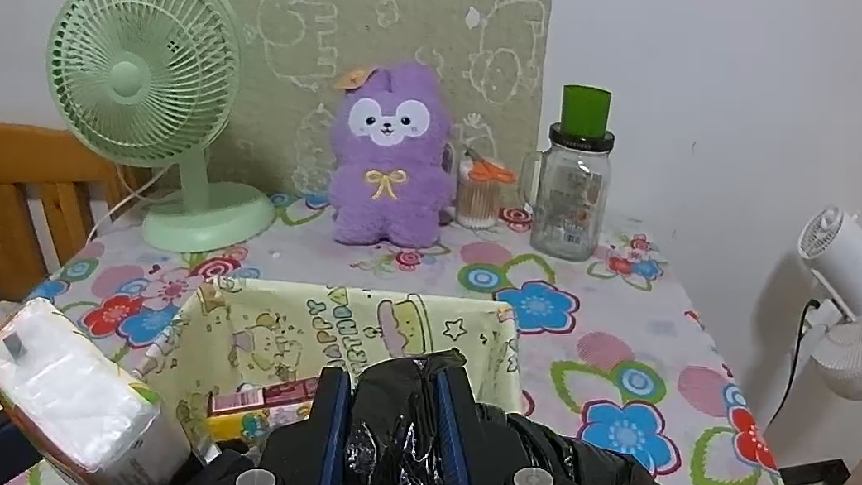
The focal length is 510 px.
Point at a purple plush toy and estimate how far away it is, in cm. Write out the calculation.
Pixel: (392, 168)
Edges: (334, 152), (450, 157)
Size in the image = √((450 − 334)² + (157 − 152)²) = 116 px
Real size ≈ 13.2 cm
Distance from the camera = focal length × real size ÷ size in the image = 510 × 13.2 ÷ 116 = 58.0 cm
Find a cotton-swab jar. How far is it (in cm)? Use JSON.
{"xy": [479, 193], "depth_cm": 58.9}
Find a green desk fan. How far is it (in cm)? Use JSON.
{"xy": [148, 102], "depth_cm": 43.0}
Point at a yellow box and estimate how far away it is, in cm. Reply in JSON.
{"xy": [363, 318], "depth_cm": 31.1}
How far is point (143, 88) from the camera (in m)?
0.421
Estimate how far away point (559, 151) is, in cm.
51.1
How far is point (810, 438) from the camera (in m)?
0.850
